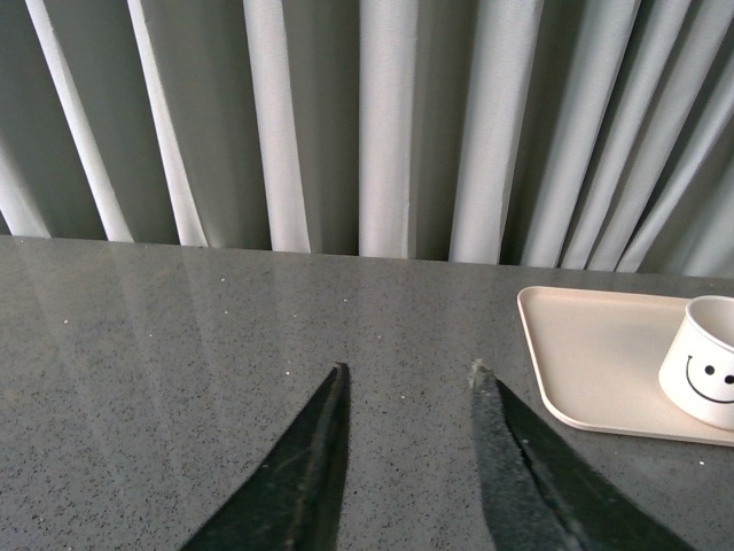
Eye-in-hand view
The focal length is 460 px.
How far into the scene is pixel (450, 230), counting from the camera? Answer in m.
0.667

Work out how far pixel (273, 487) is from the camera's viewpoint. Answer in m.
0.064

Please report the distance between the lens and pixel (470, 234). Answer in m.
0.636

Distance of pixel (528, 305) from the lens? Answer in m.
0.559

